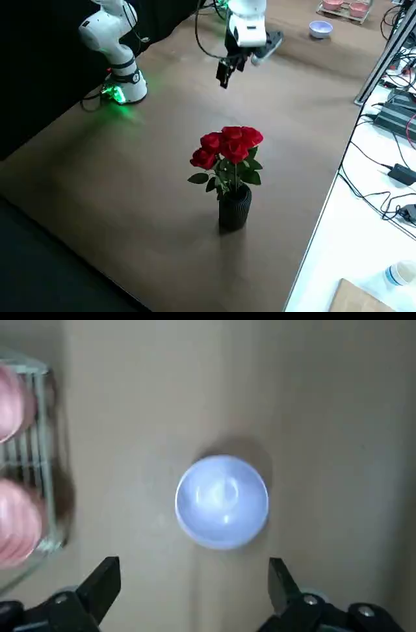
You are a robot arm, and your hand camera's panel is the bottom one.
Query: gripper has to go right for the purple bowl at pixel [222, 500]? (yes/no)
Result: yes
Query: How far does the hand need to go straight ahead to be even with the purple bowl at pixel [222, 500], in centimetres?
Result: For the fingertips to be even with the purple bowl at pixel [222, 500], the arm must advance 26.2 centimetres.
